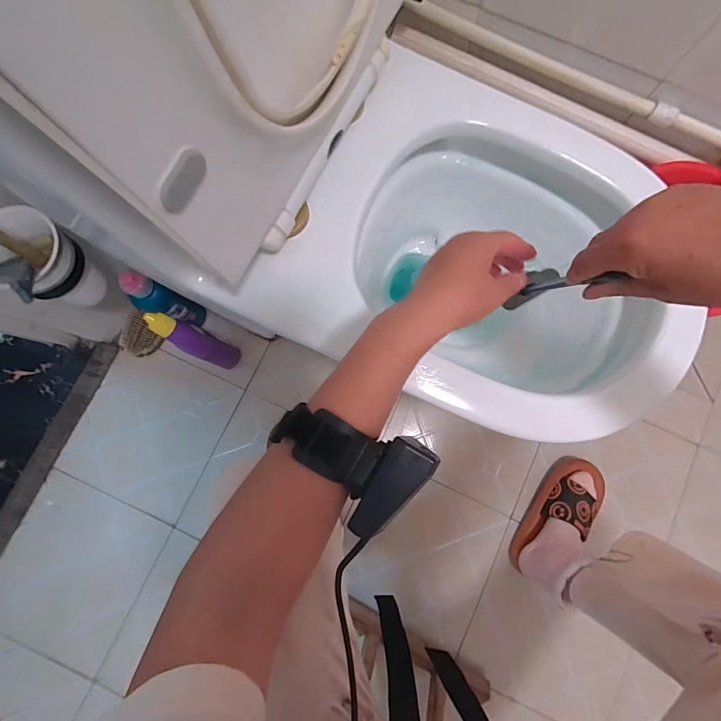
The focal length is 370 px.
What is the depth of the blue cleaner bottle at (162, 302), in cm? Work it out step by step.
Edge pixels: (118, 280), (203, 326)
Real span ≈ 17.2 cm
Span in pixels = √((203 − 118)² + (326 − 280)²) = 97 px
Depth = focal length × real span ÷ span in pixels = 370 × 17.2 ÷ 97 = 65.6 cm
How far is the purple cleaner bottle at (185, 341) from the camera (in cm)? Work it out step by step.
Edge pixels: (141, 315), (238, 363)
Real span ≈ 18.6 cm
Span in pixels = √((238 − 141)² + (363 − 315)²) = 108 px
Depth = focal length × real span ÷ span in pixels = 370 × 18.6 ÷ 108 = 63.7 cm
